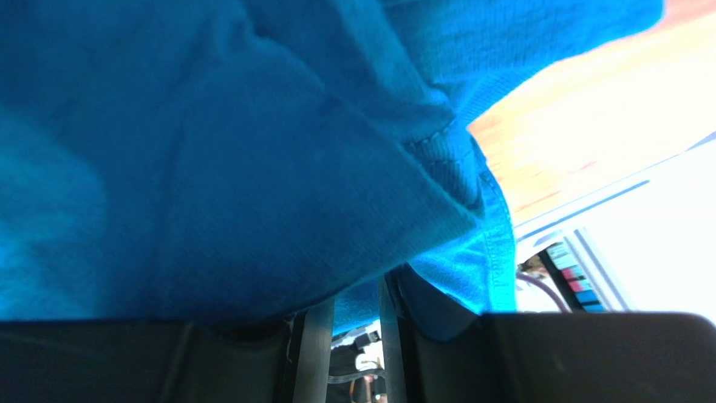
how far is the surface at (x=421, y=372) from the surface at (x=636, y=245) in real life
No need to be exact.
roughly 24 inches
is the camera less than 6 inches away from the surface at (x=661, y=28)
yes
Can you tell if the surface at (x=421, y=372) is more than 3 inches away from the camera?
no
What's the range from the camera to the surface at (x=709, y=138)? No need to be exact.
The depth is 15 inches.
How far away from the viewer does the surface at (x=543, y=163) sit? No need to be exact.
Roughly 7 inches from the viewpoint.
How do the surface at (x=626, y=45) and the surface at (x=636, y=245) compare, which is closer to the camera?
It's the surface at (x=626, y=45).
